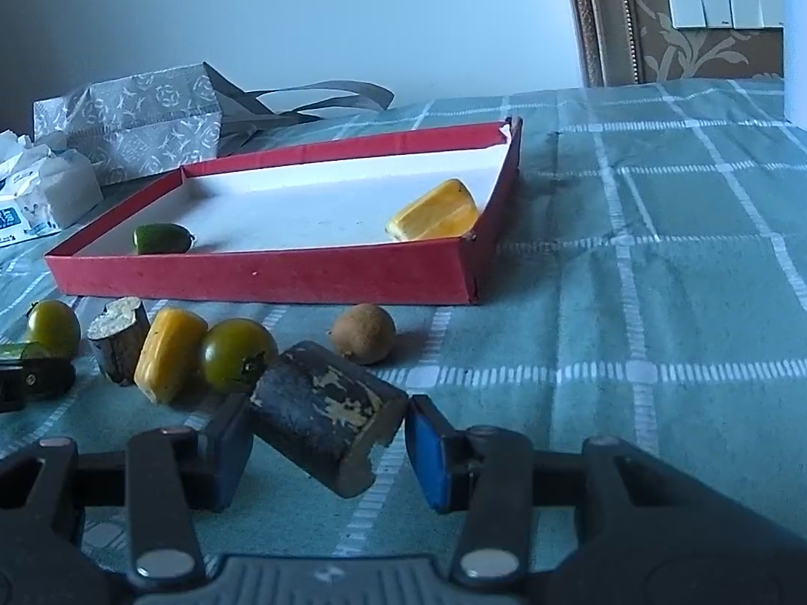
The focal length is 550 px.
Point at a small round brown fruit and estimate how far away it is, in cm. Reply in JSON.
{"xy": [361, 332], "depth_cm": 22.9}
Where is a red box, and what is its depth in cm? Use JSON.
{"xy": [254, 222], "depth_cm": 42.0}
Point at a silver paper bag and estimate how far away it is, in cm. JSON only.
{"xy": [139, 125], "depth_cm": 62.9}
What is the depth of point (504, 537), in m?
0.06
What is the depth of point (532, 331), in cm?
22.5
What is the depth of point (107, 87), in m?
0.62
